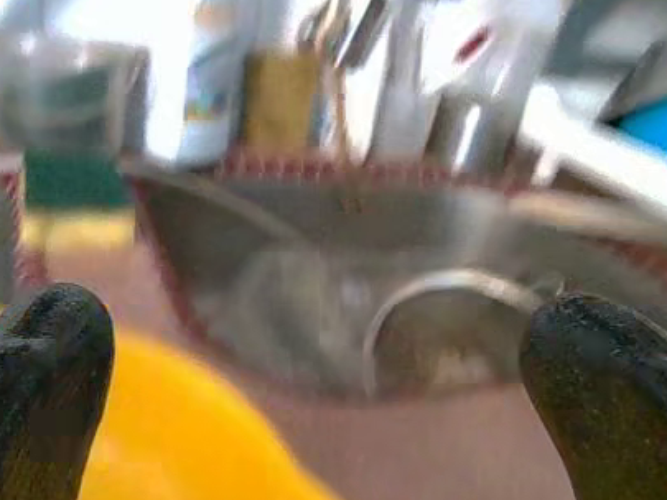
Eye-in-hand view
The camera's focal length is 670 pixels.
**From where this photo was taken, how far away is the spot at (x=524, y=206)? In cm, please. Answer in JSON.**
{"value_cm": 62.3}

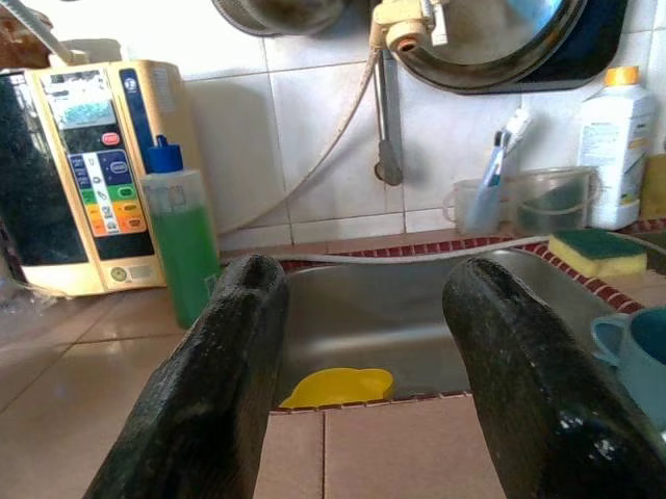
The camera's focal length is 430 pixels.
**From where this photo was taken, how far away is the yellow cloth seen at (x=338, y=388)? In cm, please. Answer in JSON.**
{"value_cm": 51.1}

